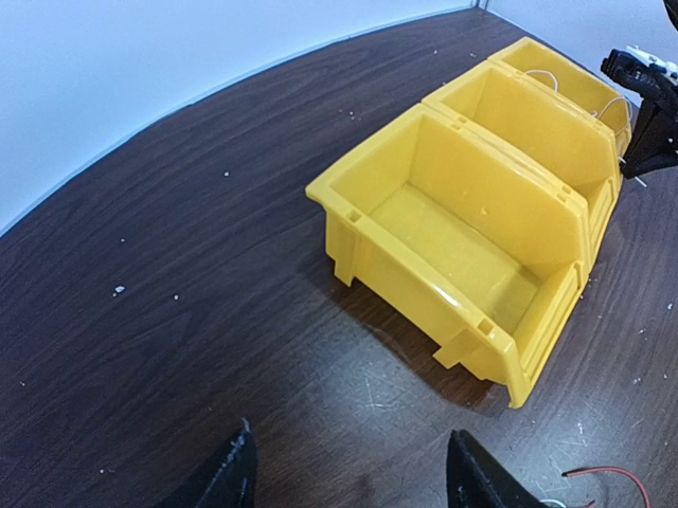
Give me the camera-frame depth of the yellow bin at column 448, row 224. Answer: 11.1 in
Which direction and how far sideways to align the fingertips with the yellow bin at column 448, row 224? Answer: right by 3.1 in
